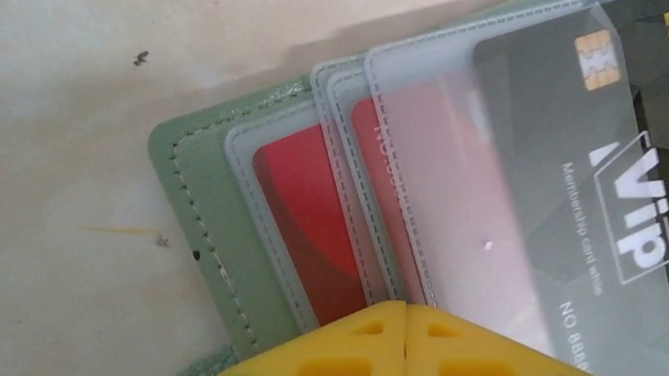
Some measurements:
Compared with the jaws, is the card holder at (194, 205) on the left or the right? Confirmed: left.
I'd like the distance from the camera to the card holder at (194, 205). Answer in centimeters. 8.4 centimetres.
